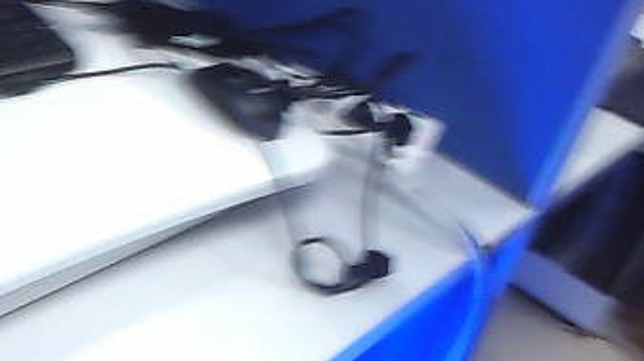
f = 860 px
### Compute the depth of the mouse seen at (253, 100) in camera coordinates. [inches] Round it. Return JSON.
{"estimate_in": 28}

### What does the mouse seen at (253, 100) measure lengthwise? [inches] Round it. Return JSON.
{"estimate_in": 3}

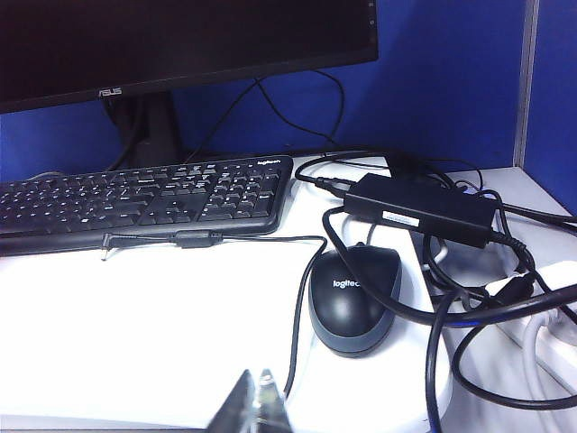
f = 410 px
### Compute the depth of the power adapter seen at (442, 212) in camera coordinates. [inches] Round it. Return JSON.
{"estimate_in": 14}

### What does the power adapter seen at (442, 212) measure lengthwise? [inches] Round it. Return JSON.
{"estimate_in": 5}

